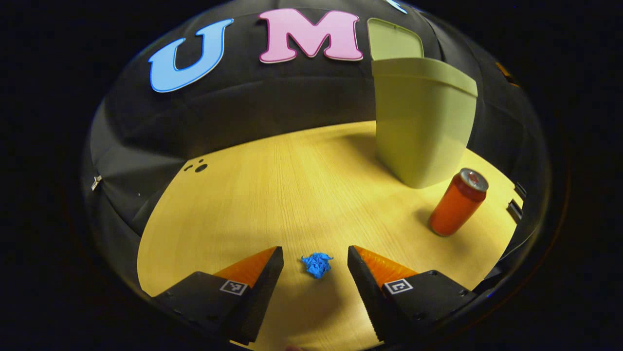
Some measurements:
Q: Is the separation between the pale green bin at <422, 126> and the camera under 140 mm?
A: No.
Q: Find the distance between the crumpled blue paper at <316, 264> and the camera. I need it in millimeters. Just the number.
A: 165
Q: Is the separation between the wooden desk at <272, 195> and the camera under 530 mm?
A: Yes.
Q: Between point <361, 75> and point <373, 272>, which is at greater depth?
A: point <361, 75>
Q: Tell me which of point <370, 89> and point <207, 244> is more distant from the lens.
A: point <370, 89>
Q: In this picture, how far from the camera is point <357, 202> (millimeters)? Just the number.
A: 262
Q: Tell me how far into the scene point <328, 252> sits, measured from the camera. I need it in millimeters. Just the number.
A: 190
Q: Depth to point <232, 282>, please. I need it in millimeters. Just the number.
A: 67
